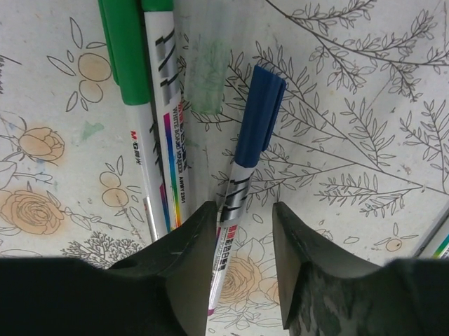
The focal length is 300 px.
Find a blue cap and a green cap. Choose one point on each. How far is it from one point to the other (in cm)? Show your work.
Blue cap: pixel (266, 87), depth: about 11.6 cm
Green cap: pixel (132, 77), depth: about 11.2 cm
Difference in the image plane: about 5.0 cm
Depth difference = 11.6 - 11.2 = 0.4 cm
Distance = sqrt(difference in the image plane^2 + depth difference^2) = sqrt(5.0^2 + 0.4^2) = 5.0 cm
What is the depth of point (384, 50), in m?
0.121
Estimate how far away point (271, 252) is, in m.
0.167
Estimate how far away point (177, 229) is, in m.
0.103
